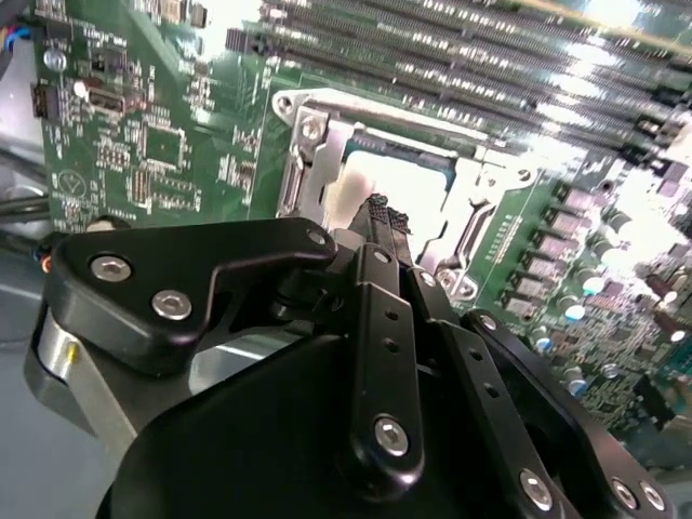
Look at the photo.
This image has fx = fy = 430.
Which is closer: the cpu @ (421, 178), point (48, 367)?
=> point (48, 367)
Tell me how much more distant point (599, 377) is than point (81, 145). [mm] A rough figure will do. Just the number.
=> 33
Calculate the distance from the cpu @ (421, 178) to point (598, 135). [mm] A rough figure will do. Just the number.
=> 64
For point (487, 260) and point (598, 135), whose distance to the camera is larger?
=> point (487, 260)
